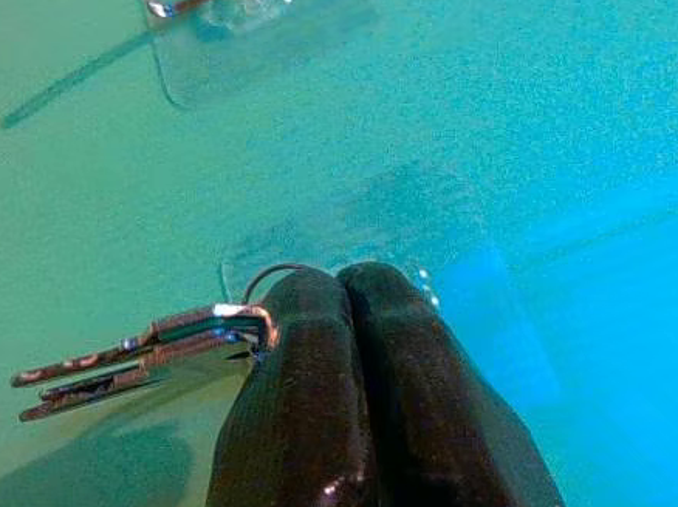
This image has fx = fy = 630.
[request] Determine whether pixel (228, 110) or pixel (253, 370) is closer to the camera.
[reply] Pixel (253, 370)
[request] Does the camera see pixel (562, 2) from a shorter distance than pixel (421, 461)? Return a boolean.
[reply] False
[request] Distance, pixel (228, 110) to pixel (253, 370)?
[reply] 10.8 cm
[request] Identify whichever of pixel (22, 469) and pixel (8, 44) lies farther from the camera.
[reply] Pixel (8, 44)
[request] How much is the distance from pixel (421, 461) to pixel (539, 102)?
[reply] 10.6 cm
